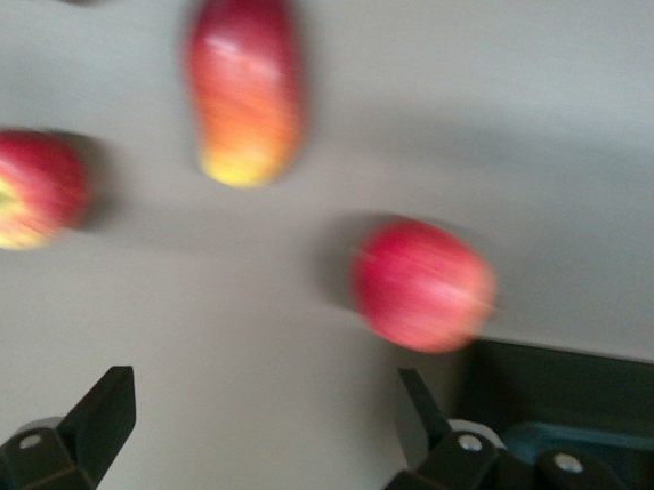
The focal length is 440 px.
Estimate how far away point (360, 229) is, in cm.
30.7
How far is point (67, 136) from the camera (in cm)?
30.0
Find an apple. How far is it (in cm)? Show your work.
Pixel: (8, 190)
Edges: (13, 130), (13, 249)
Span in pixels = 249 - 130 = 119 px
True span: about 6.9 cm
Distance = focal length * true span / span in pixels = 440 * 6.9 / 119 = 25.5 cm
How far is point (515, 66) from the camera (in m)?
0.273
